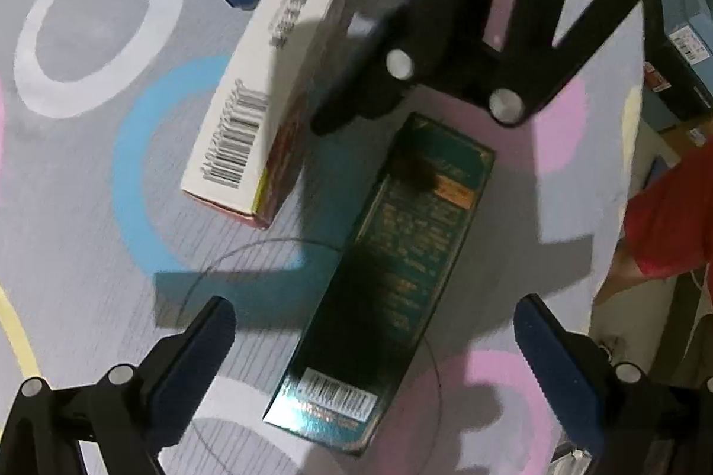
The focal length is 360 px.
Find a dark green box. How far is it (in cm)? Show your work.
Position in the image: (355, 351)
Edges: (338, 265), (434, 310)
Apparent size = sqrt((434 - 338)^2 + (310 - 265)^2) = 106 px
Actual size: about 3.7 cm
Depth = focal length * actual size / apparent size = 360 * 3.7 / 106 = 12.6 cm
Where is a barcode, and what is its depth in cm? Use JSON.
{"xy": [233, 140], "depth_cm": 10.4}
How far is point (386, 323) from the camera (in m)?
0.118
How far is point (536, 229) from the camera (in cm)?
15.5
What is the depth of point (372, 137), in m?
0.147
